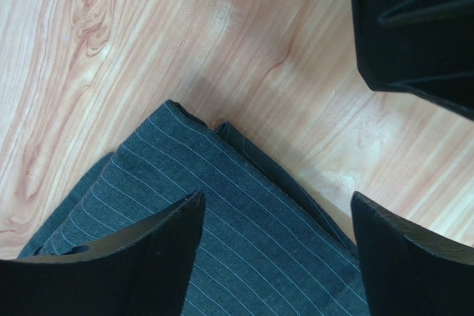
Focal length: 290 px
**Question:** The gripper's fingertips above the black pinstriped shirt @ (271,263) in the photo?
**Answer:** yes

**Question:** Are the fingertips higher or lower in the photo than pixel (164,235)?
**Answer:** higher

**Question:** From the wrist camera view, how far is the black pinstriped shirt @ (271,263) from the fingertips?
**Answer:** 55 millimetres

